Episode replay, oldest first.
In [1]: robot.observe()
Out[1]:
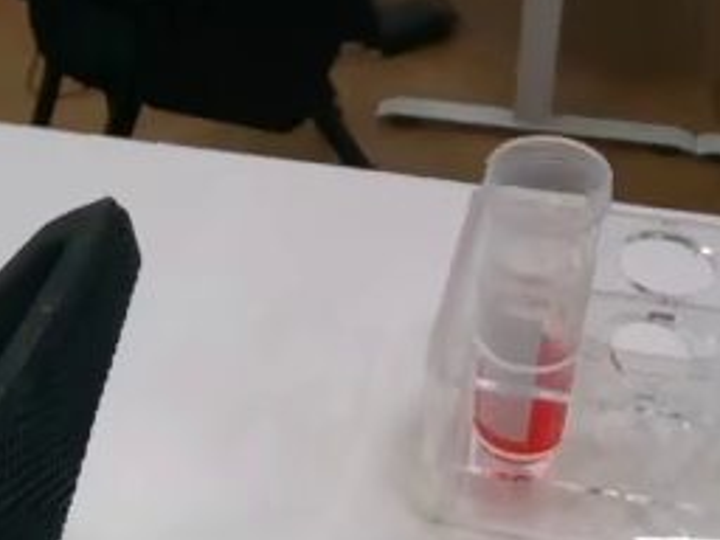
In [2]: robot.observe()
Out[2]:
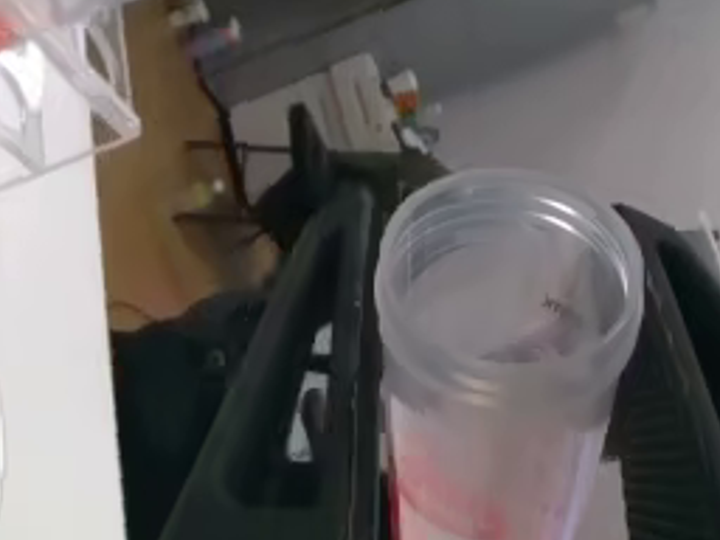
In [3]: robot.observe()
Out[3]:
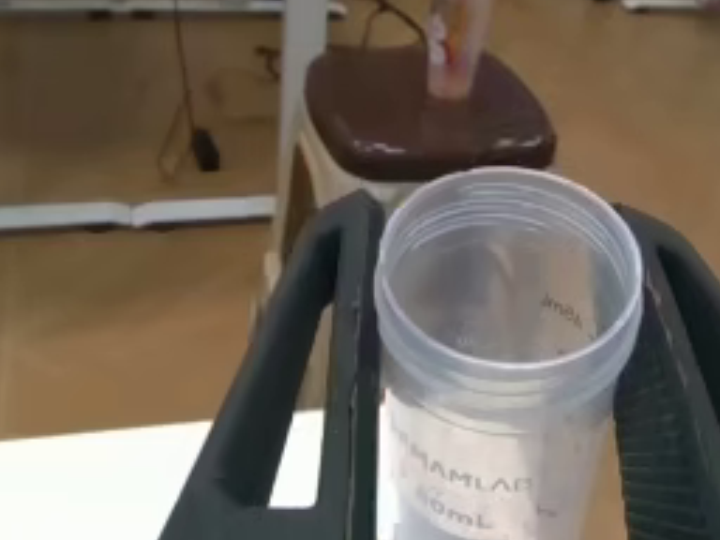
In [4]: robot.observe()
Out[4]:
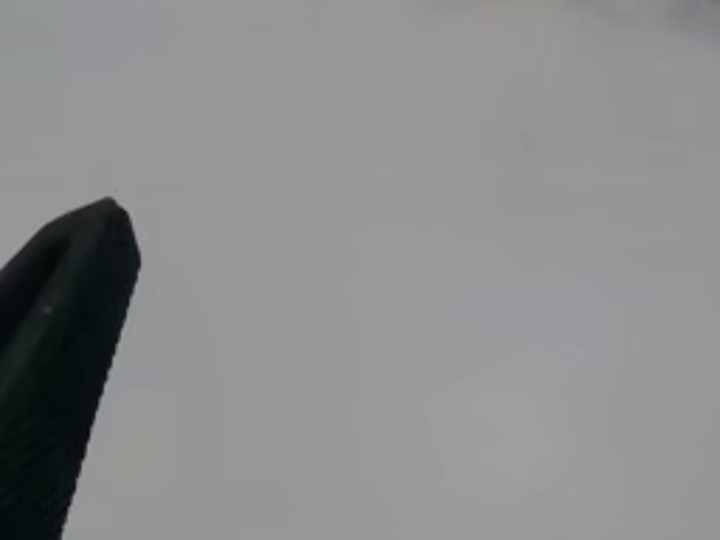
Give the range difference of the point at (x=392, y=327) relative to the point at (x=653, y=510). It's 0.048 m deeper.
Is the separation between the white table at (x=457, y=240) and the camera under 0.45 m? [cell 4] yep
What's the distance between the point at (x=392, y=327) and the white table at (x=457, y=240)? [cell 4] It comes to 0.052 m.
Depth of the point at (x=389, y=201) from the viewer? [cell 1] I'd say 0.410 m.
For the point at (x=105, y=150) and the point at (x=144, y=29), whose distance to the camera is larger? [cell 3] The farther one is the point at (x=144, y=29).
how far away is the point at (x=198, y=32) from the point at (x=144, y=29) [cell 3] approx 0.131 m
